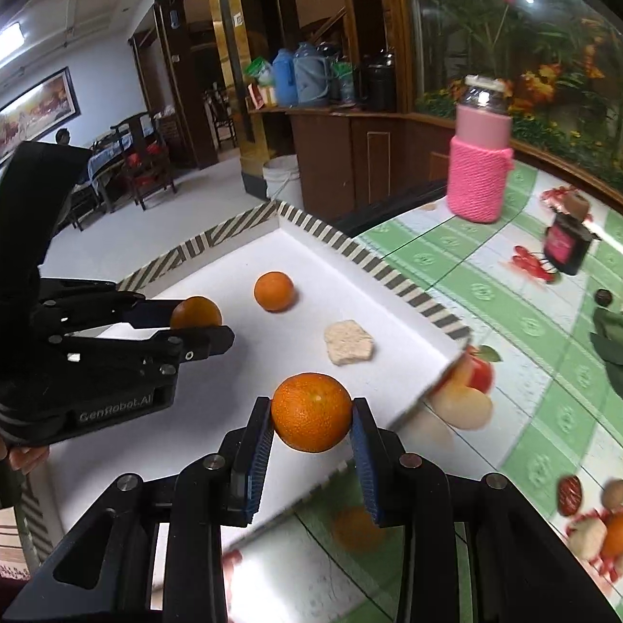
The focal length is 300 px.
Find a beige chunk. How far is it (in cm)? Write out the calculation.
Location: (348, 343)
Opposite edges: (326, 346), (372, 337)
Apparent span = √((372 − 326)² + (346 − 337)²) = 47 px
Real span ≈ 3.1 cm
Distance = focal length × real span / apparent span = 300 × 3.1 / 47 = 19.8 cm
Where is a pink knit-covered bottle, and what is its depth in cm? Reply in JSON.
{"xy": [481, 158], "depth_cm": 24.6}
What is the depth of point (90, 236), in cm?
238.4
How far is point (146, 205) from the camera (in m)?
2.56
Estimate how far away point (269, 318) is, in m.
0.23
